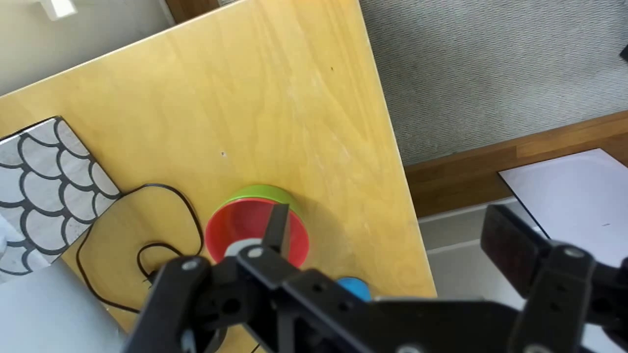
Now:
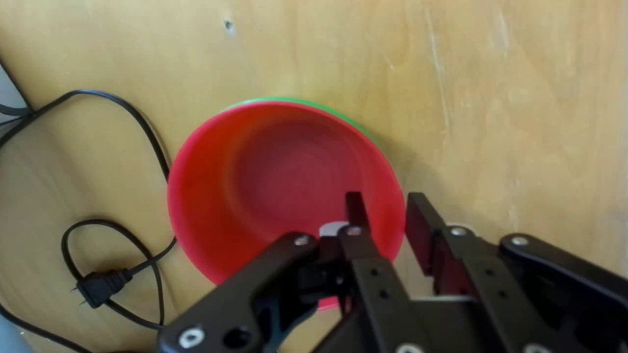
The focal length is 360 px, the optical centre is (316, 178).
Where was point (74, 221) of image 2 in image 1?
[143, 244]
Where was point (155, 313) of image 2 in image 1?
hidden
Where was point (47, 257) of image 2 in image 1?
[126, 265]
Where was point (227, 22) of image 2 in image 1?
[222, 152]
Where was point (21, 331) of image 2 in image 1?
[107, 308]
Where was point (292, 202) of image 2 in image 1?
[260, 228]
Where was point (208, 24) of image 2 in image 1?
[213, 153]
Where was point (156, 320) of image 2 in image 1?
hidden
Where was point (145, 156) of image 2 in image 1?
[182, 211]
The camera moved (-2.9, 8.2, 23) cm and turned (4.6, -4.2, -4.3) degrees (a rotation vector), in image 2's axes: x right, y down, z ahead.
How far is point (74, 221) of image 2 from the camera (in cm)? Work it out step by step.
Same point in image 1: (143, 244)
Lens distortion: small
Without the rotation = (143, 244) rotated by (-4.6, 4.2, 4.3) degrees = (167, 260)
Parallax in x = 167 - 74 = 93 px
Pixels from centre = 167 - 316 = -149 px
Depth = (focal length * move right - pixels from centre * move ahead) / parallax = (360 * (-2.9) - (-149) * 23) / 93 = (-1044 - (-3427)) / 93 = 2383 / 93 = 25.6 cm
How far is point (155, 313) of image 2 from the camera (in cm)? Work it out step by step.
Same point in image 1: hidden, so can't triangulate
Estimated depth ≈ 29.0 cm
